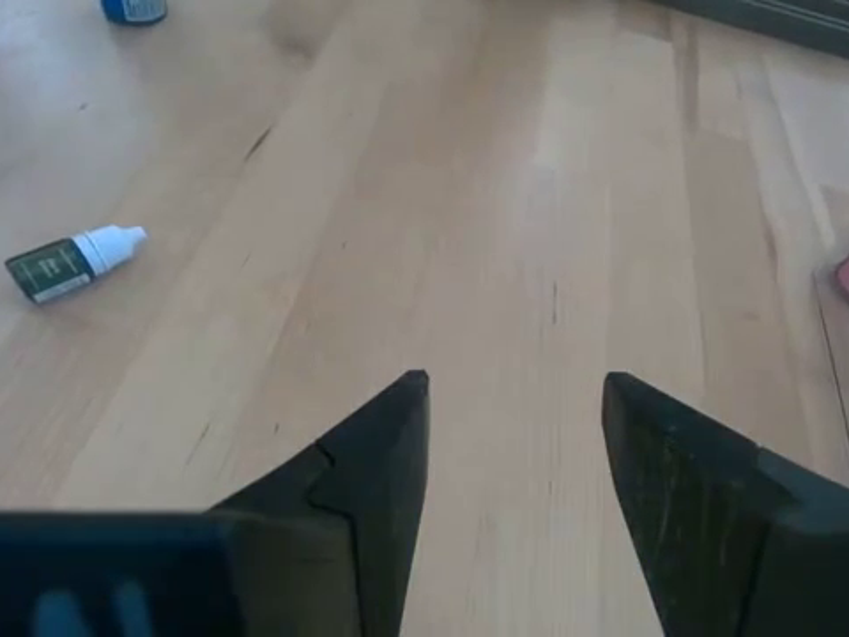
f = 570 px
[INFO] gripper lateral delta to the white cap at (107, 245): left by 15 centimeters
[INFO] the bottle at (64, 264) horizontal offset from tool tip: left by 16 centimeters
